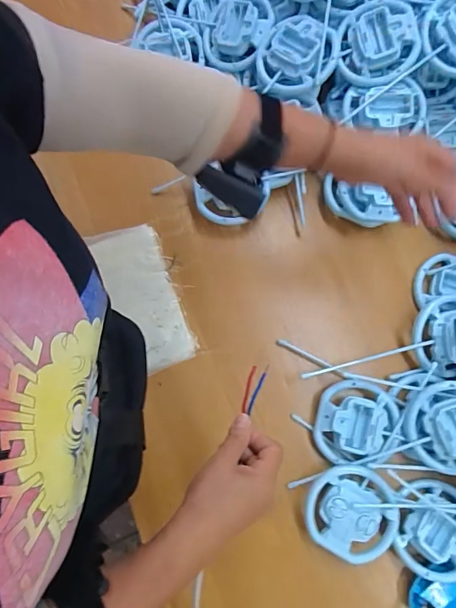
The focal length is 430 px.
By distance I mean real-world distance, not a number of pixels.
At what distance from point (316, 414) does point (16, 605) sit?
0.402 meters

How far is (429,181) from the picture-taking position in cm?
39.1

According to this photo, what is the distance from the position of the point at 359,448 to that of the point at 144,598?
0.284 m

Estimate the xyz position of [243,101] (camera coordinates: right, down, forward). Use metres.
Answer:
(0.013, -0.171, 0.364)

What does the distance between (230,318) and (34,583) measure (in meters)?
0.395

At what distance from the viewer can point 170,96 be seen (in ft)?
1.156

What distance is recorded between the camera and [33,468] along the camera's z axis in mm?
205

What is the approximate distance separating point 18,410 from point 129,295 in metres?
0.358

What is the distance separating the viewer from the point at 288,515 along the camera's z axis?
1.646 feet

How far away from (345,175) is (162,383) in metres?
0.322

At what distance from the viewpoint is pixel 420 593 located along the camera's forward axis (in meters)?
0.475

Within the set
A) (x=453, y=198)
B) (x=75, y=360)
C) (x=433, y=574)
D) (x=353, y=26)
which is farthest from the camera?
(x=353, y=26)

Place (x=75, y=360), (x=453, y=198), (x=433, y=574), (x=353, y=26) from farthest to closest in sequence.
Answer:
1. (x=353, y=26)
2. (x=433, y=574)
3. (x=453, y=198)
4. (x=75, y=360)

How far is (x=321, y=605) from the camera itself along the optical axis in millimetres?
482

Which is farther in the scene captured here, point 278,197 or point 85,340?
point 278,197

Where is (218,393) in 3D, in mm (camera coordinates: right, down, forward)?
(-12, 112, 540)

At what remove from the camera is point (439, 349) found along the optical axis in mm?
527

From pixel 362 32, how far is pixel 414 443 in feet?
1.659

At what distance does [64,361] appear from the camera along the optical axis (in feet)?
0.735

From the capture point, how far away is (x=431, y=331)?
529 mm

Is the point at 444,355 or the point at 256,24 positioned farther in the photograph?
the point at 256,24

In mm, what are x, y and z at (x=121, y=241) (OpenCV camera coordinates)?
(-142, -84, 576)

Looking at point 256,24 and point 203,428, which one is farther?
point 256,24
